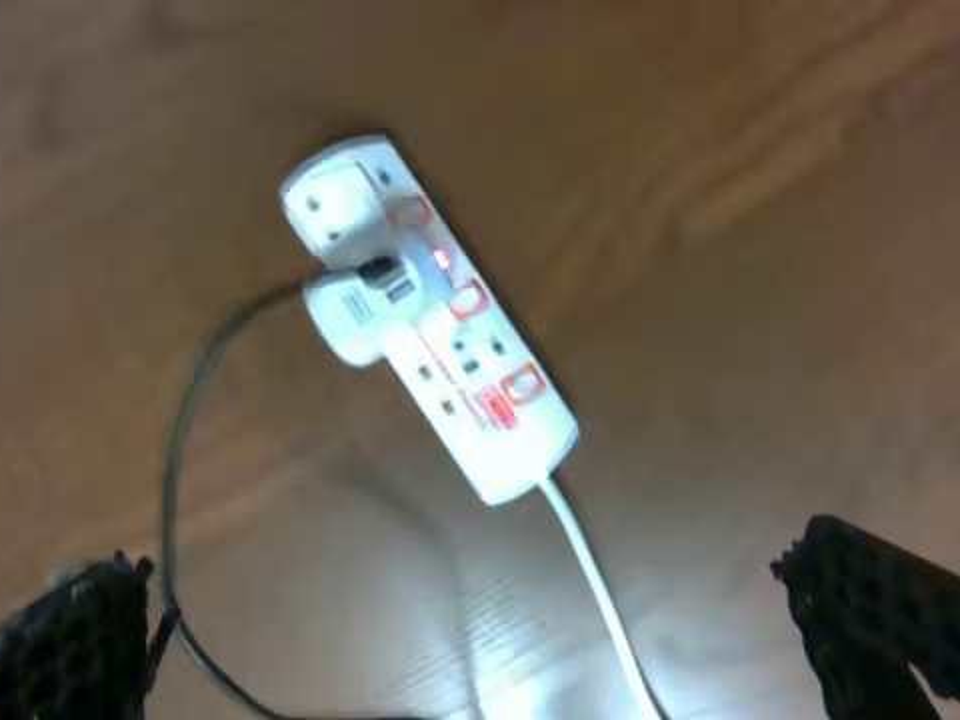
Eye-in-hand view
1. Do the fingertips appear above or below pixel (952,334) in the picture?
below
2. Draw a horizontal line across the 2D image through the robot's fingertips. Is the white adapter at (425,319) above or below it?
above
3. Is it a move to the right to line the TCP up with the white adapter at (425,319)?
no
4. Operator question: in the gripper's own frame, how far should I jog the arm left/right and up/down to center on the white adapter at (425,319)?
left: 1 centimeter, then down: 5 centimeters
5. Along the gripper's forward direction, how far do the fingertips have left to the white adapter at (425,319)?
about 23 centimeters
